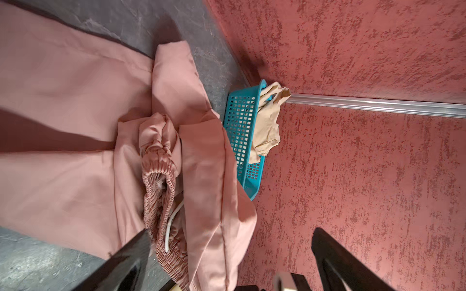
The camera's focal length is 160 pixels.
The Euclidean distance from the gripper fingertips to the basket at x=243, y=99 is 0.41 m.
